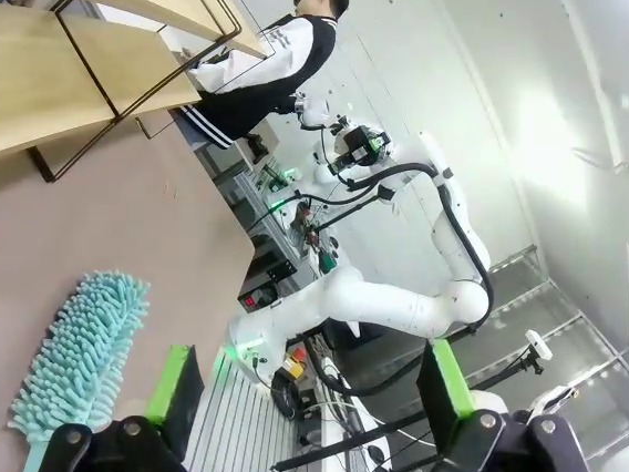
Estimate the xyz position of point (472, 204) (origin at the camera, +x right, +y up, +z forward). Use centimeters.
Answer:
(152.9, 31.0, 368.7)

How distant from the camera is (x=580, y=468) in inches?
2.73

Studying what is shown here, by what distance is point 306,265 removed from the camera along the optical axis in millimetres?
2202

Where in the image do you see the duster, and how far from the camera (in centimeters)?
[76,355], 37.9 centimeters

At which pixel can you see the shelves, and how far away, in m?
(48, 71), 0.360 m

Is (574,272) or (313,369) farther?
(574,272)

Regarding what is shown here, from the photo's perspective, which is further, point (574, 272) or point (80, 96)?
point (574, 272)

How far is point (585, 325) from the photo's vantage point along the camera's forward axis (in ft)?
9.114

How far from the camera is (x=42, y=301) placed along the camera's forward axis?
408 millimetres

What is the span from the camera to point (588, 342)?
2.626m

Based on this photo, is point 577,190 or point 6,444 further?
point 577,190

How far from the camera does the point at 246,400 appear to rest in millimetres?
985

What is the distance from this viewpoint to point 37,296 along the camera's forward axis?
0.403 metres

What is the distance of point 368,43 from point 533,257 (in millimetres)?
2696

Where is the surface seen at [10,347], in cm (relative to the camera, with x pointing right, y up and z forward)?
(-32.8, -11.9, 33.4)

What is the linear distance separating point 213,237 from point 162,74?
422mm

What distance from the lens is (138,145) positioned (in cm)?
81.6

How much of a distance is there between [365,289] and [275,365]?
34.1cm

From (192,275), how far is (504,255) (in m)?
3.831
